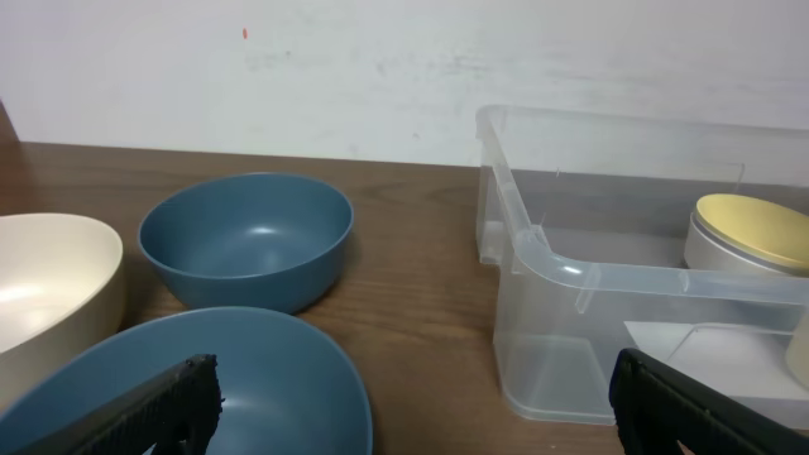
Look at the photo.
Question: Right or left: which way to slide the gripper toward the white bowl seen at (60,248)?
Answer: left

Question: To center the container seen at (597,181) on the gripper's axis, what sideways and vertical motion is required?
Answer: right: 20.4 cm, down: 7.6 cm

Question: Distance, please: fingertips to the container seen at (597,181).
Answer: 41.1 cm

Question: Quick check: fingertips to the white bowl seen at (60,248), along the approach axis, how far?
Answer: 22.0 cm

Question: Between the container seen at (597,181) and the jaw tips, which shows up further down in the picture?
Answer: the jaw tips

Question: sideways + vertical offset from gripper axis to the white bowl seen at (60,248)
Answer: left: 28.5 cm, down: 8.9 cm

